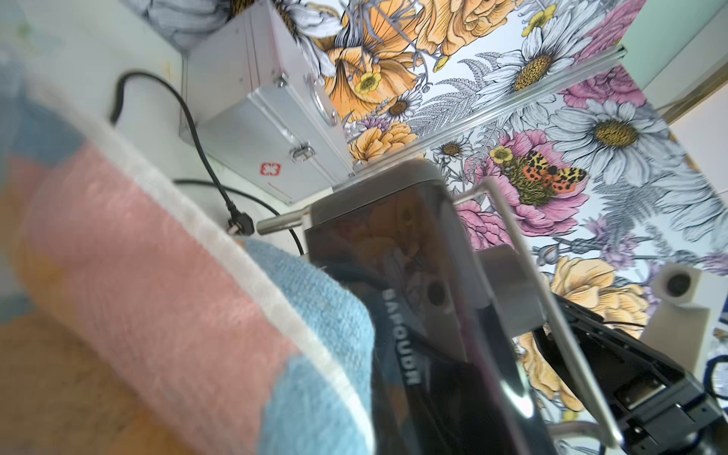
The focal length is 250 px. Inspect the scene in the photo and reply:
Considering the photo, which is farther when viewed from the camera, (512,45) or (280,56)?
(512,45)

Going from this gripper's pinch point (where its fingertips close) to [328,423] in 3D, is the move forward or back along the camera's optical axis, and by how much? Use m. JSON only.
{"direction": "back", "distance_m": 0.038}

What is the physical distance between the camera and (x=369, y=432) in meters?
0.062

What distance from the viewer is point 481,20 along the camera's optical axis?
0.548 m

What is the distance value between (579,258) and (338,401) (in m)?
0.873

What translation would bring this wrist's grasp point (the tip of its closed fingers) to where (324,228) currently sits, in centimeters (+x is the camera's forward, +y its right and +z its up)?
(7.2, -2.1, 4.6)

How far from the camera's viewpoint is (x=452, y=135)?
865 mm

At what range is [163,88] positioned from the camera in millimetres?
317

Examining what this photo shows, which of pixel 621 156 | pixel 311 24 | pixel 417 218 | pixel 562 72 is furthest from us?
pixel 562 72

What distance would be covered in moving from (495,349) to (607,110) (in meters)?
0.990

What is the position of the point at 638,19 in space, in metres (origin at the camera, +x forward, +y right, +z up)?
(0.696, 0.775, 0.515)

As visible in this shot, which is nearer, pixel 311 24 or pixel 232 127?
pixel 232 127

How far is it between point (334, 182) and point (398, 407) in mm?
439

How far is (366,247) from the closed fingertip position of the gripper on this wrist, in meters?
0.069

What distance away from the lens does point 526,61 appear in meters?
0.695

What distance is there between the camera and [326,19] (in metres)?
0.453

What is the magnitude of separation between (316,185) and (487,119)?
2.144 feet

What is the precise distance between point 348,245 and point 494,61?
2.449 feet

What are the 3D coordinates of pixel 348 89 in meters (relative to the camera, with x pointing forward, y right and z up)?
(0.611, -0.019, 0.294)

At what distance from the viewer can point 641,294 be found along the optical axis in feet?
2.073

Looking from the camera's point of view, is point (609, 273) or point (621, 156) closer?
point (609, 273)

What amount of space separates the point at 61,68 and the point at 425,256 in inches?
13.18

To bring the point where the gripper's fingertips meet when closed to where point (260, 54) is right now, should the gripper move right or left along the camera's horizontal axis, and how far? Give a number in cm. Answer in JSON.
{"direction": "left", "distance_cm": 11.9}

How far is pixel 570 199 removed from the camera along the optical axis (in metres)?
0.722

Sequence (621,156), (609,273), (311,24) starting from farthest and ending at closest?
(621,156)
(609,273)
(311,24)

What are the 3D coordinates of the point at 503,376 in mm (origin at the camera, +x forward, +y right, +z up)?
(111, 65, -64)

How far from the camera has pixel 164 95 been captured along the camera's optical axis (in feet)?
1.031
